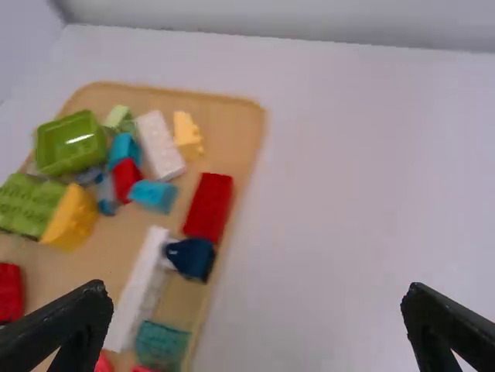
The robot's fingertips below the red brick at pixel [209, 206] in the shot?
yes
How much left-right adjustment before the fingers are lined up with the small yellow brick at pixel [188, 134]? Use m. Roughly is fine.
left: 0.07 m
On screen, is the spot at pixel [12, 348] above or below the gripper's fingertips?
below
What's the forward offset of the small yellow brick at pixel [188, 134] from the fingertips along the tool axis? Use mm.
236 mm
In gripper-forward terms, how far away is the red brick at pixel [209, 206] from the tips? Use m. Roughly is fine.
0.17 m
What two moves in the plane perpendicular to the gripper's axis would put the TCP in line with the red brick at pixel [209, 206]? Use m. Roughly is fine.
left: 0.04 m, then down: 0.06 m
